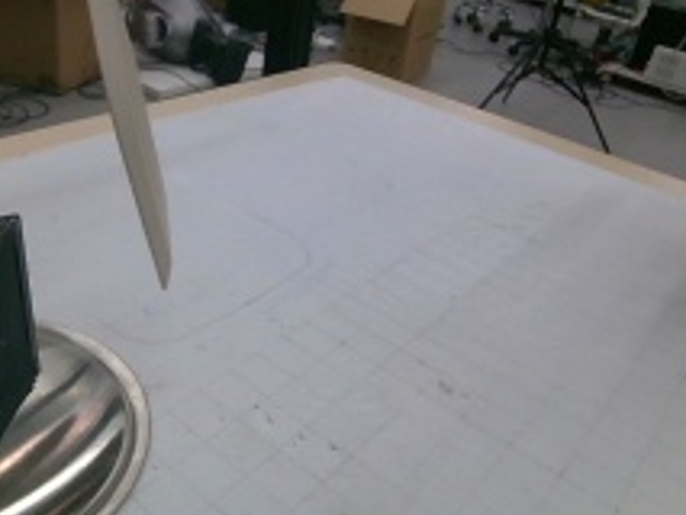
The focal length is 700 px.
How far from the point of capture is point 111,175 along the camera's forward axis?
484mm

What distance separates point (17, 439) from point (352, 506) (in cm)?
13.4

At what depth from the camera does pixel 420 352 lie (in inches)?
14.74

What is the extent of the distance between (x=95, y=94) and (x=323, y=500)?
7.216 ft

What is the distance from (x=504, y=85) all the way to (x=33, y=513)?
2901mm

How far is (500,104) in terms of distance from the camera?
9.640 feet

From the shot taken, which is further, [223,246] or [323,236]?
[323,236]

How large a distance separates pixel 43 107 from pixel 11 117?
0.120m

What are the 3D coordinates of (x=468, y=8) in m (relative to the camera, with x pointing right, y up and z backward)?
(0.685, 1.374, -3.811)

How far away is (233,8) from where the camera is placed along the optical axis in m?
3.181

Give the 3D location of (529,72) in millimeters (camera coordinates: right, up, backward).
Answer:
(813, 814, -3076)

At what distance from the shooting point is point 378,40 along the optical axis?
281.2cm

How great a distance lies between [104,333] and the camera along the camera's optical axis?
1.123 ft

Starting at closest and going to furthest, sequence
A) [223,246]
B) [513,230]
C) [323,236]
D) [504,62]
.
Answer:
[223,246] < [323,236] < [513,230] < [504,62]

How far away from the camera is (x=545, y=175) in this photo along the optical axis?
0.621 metres

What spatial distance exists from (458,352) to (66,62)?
2133mm

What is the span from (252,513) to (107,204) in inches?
9.90

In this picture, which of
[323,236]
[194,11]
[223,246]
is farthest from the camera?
[194,11]

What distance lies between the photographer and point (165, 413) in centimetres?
30.5

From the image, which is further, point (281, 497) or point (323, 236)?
point (323, 236)

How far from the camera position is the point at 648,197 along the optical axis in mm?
616

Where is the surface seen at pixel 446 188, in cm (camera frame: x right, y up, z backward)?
(8.1, 5.6, -56.1)

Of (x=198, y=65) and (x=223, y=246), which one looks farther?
(x=198, y=65)
